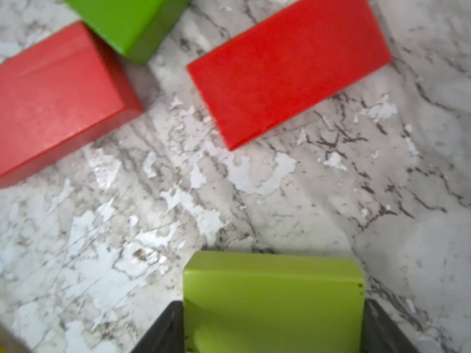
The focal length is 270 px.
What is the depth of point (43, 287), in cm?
10.6
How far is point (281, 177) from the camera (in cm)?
10.3
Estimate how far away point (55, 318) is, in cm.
10.7
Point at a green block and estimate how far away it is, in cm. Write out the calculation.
Pixel: (268, 305)
Opposite edges: (183, 302), (363, 312)
Size in pixels = sqrt((363 - 183)**2 + (312 - 302)**2) = 180 px
Actual size ~ 6.0 cm
Depth = focal length * actual size / size in pixels = 270 * 6.0 / 180 = 9.0 cm
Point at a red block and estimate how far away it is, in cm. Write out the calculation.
Pixel: (315, 46)
Opposite edges: (208, 107), (373, 14)
Size in pixels = sqrt((373 - 208)**2 + (107 - 14)**2) = 189 px
Actual size ~ 5.9 cm
Depth = focal length * actual size / size in pixels = 270 * 5.9 / 189 = 8.4 cm
